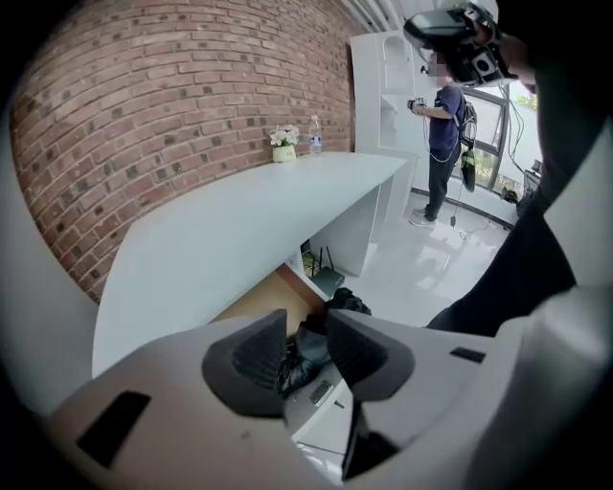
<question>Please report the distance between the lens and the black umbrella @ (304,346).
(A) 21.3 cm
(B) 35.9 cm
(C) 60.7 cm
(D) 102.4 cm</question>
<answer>A</answer>
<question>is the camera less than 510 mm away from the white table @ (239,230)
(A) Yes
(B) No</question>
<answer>A</answer>
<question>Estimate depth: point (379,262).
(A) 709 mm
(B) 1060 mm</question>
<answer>B</answer>
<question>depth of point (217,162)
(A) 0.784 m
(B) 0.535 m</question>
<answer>B</answer>
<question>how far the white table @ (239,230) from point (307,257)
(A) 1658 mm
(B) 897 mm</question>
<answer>B</answer>
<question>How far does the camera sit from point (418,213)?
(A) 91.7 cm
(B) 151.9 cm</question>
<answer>B</answer>
